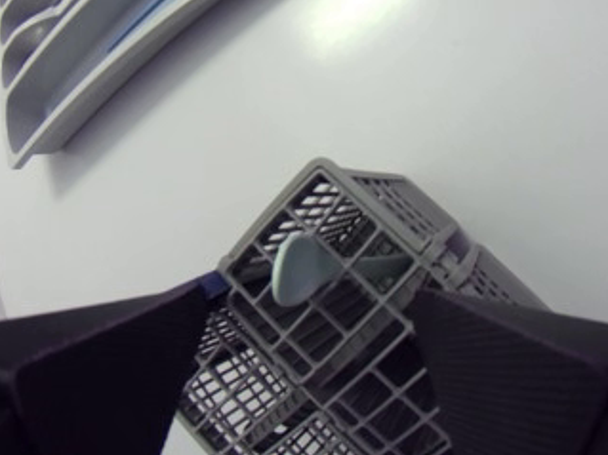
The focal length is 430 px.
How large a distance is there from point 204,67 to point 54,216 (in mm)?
261

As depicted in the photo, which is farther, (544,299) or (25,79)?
(25,79)

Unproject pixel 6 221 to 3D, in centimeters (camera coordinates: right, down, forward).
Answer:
(-40.9, 0.2, 49.4)

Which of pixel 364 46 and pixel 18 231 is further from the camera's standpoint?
pixel 18 231

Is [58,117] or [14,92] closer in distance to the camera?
[58,117]

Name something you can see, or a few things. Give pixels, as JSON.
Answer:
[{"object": "basket", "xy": [355, 208]}]

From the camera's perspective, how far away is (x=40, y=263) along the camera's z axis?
1.490ft

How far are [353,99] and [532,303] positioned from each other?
165 mm

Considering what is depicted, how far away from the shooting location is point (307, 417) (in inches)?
6.61

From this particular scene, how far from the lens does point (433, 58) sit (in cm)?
23.9

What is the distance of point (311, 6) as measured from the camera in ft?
0.887

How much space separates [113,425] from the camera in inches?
2.57

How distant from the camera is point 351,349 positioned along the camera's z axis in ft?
0.508

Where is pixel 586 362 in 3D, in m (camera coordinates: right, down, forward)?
(0.036, 0.018, 0.045)

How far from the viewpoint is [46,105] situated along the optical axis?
412 millimetres

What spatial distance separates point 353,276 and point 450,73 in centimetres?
15.4

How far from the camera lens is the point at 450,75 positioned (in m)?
0.236

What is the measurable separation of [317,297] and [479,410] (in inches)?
3.54
